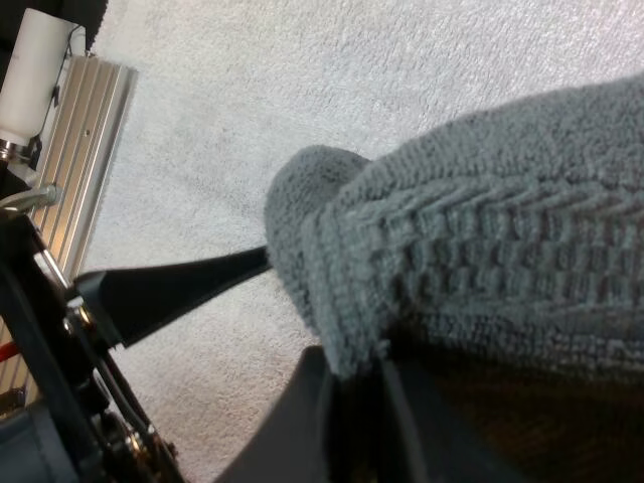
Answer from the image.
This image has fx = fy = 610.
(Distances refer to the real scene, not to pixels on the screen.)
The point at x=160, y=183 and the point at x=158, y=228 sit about 3.5cm from each other.
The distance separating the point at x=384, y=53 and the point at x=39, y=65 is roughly 36.0cm.
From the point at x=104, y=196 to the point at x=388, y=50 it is 27.9cm.
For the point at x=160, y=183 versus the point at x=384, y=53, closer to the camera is the point at x=384, y=53.
